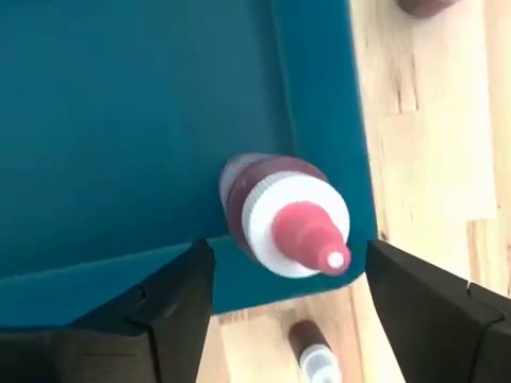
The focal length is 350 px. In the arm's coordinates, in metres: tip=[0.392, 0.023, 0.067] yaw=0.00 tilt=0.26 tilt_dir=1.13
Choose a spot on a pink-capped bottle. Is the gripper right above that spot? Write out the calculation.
Pink-capped bottle: at (285, 212)
Going straight down, the gripper lands at: (291, 252)
Offset right in the image ≈ -0.006 m
Offset up in the image ≈ 0.017 m
Image right, in the arm's axes = (cos(yaw), sin(yaw)) = (cos(0.00), sin(0.00)) = (1.000, 0.000)
Image up, in the arm's axes = (-sin(yaw), cos(yaw)) = (0.000, 1.000)
Move = offset right × image right + offset up × image up = -0.006 × (1.000, 0.000) + 0.017 × (0.000, 1.000) = (-0.006, 0.017) m
Target = tip + move = (0.392, 0.023) + (-0.006, 0.017) = (0.386, 0.040) m
Length of the move = √((-0.006)² + 0.017²) = 0.018 m
Lined up (within 0.02 m)? 0.018 < 0.02, so yes
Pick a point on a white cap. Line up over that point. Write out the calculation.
White cap: at (318, 363)
Going straight down, the gripper lands at: (291, 252)
Offset right in the image ≈ 0.024 m
Offset up in the image ≈ -0.070 m
Image right, in the arm's axes = (cos(yaw), sin(yaw)) = (cos(0.00), sin(0.00)) = (1.000, 0.000)
Image up, in the arm's axes = (-sin(yaw), cos(yaw)) = (0.000, 1.000)
Move = offset right × image right + offset up × image up = 0.024 × (1.000, 0.000) + (-0.070) × (0.000, 1.000) = (0.024, -0.070) m
Target = tip + move = (0.392, 0.023) + (0.024, -0.070) = (0.416, -0.047) m
Length of the move = √(0.024² + (-0.070)²) = 0.074 m
Lined up already (within 0.02 m)? 0.074 ≥ 0.02, so no
